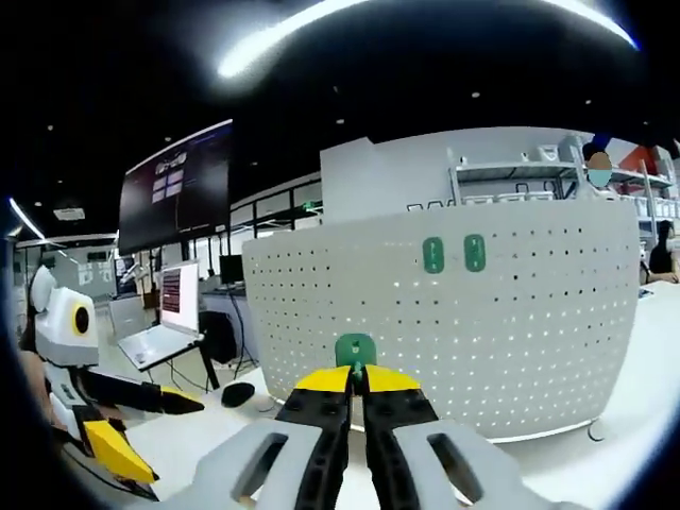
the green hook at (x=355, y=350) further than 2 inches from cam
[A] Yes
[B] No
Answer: [A] Yes
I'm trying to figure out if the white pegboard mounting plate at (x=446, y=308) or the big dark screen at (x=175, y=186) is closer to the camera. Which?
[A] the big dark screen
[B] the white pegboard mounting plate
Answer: [B] the white pegboard mounting plate
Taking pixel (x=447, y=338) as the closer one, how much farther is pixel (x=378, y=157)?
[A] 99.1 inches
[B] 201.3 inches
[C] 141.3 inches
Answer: [A] 99.1 inches
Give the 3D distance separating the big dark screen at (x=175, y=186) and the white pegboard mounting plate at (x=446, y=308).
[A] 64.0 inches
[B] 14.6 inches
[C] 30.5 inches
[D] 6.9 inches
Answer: [C] 30.5 inches
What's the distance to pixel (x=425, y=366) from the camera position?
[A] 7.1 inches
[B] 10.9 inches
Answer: [B] 10.9 inches
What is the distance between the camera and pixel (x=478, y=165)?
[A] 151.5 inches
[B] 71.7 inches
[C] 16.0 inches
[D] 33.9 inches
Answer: [B] 71.7 inches
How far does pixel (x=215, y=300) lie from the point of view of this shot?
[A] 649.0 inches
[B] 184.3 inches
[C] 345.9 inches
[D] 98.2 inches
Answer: [D] 98.2 inches
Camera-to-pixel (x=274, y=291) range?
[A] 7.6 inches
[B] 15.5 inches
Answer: [B] 15.5 inches
